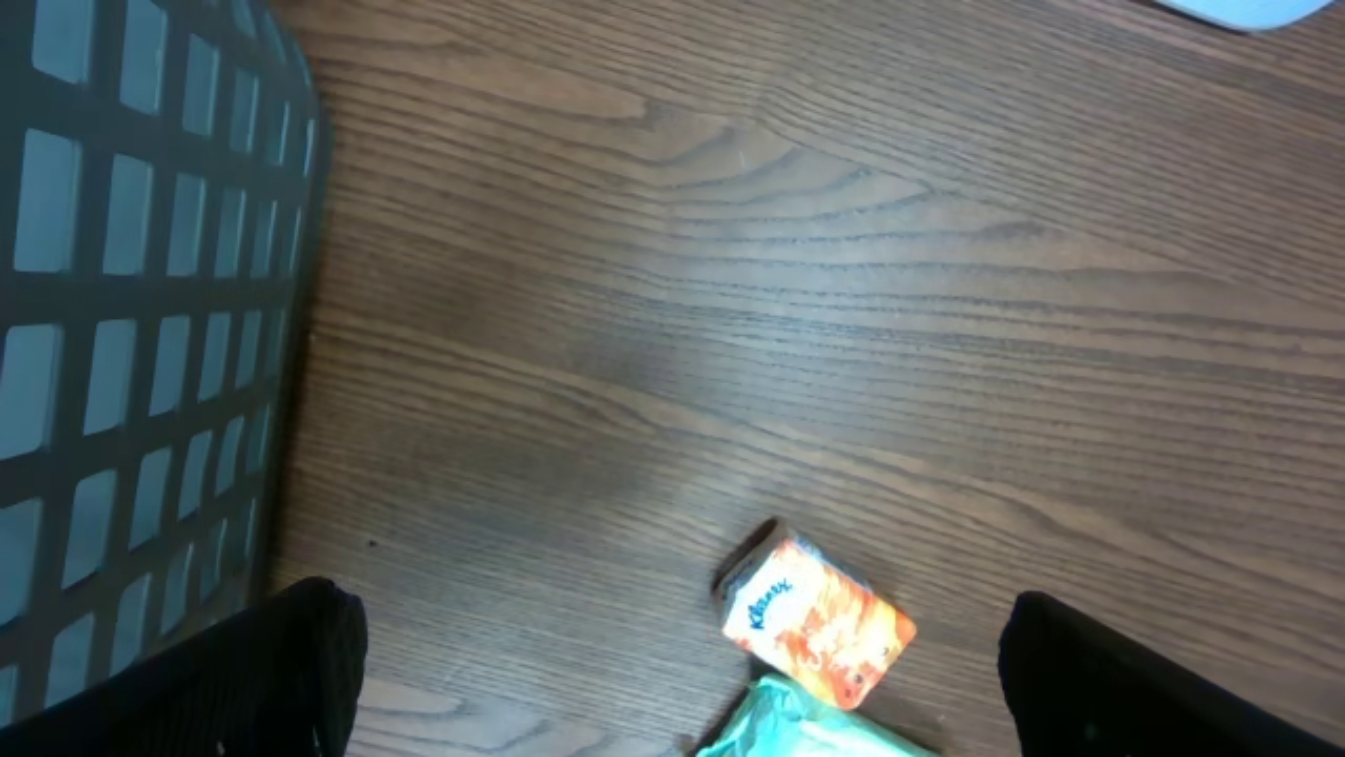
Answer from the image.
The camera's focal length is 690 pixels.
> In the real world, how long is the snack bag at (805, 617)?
Best guess, 8.0 centimetres.
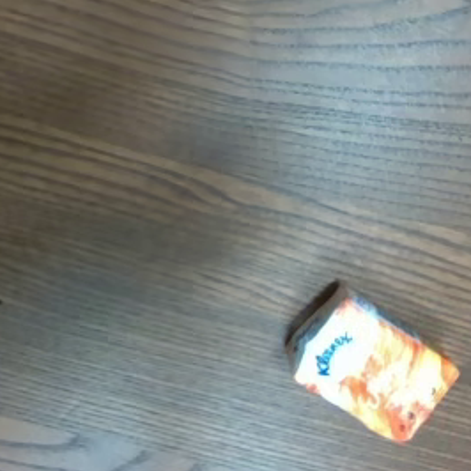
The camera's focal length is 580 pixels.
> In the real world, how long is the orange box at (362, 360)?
Best guess, 8.1 centimetres.
